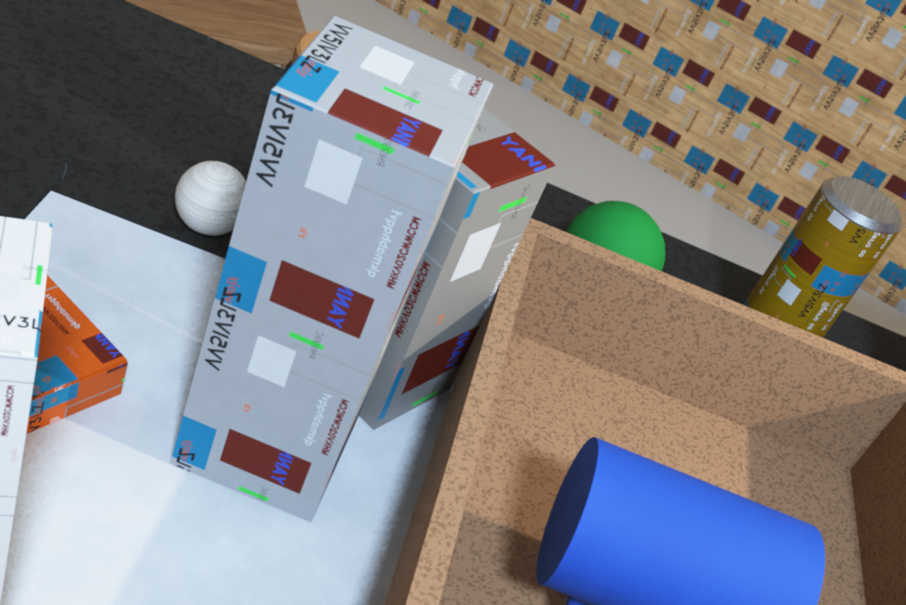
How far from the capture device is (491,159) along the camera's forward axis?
531 mm

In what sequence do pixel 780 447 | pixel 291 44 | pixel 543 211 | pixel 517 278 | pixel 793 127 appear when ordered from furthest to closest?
pixel 793 127, pixel 291 44, pixel 543 211, pixel 780 447, pixel 517 278

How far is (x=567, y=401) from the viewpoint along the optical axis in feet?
2.18

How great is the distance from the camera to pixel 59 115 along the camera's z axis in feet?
2.34

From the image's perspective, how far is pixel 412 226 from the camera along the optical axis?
0.43 m

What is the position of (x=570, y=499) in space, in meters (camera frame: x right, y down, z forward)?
(0.051, 0.085, 0.499)

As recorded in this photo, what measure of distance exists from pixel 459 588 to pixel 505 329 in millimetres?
128

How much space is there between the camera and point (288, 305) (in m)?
0.47

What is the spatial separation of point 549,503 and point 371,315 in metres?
0.19

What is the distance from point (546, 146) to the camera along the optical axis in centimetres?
282.3

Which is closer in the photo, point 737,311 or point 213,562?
point 213,562

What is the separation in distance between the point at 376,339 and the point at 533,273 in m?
0.22

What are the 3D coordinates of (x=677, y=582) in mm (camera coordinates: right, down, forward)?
(91, 114, 468)

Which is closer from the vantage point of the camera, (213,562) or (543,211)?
(213,562)

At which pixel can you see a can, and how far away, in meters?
[827,255], 0.687 meters

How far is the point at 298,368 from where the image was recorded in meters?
0.49

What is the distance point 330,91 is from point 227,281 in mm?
94

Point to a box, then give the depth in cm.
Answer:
(323, 260), 45.2 cm

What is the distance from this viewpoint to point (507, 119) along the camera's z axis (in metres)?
2.86
